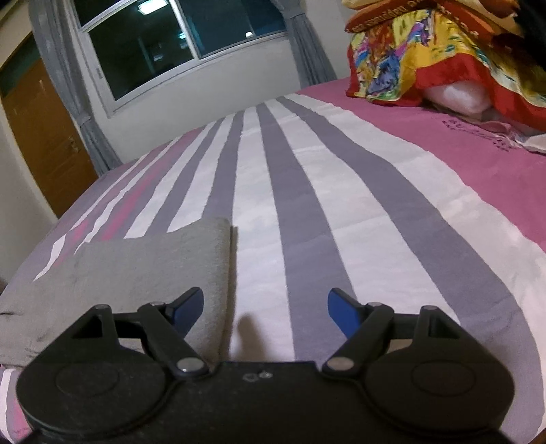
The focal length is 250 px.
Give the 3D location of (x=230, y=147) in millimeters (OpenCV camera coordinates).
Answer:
(-88, -204, 591)

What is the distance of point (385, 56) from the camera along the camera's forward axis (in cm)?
48.0

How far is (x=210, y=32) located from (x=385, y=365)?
220.5 centimetres

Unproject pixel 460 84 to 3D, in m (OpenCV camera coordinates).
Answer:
(0.341, -0.259, 0.294)

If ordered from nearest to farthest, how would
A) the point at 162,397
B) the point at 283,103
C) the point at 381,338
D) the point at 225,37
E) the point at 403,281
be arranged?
1. the point at 162,397
2. the point at 381,338
3. the point at 403,281
4. the point at 283,103
5. the point at 225,37

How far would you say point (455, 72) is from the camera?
28.8cm

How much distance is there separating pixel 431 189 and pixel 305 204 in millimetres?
139

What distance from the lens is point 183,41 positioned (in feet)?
4.98

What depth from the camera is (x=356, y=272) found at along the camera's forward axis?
0.588 ft

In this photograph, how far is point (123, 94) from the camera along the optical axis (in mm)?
1661

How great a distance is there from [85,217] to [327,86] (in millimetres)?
1082

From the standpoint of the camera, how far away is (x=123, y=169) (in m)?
1.15

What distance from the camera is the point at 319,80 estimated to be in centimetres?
161.3

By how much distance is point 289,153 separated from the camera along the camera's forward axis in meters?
0.42

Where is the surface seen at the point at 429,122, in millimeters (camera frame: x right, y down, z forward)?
(295, -199, 364)

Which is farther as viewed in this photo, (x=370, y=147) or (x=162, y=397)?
(x=370, y=147)

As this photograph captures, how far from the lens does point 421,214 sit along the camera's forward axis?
200mm

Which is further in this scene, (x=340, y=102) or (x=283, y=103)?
(x=283, y=103)

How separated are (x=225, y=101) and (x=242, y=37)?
0.57 metres

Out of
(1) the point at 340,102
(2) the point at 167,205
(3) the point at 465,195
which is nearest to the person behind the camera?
(3) the point at 465,195

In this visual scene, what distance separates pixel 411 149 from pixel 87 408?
0.39m

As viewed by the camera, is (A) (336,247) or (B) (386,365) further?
(A) (336,247)

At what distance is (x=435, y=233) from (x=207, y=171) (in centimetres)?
42.8
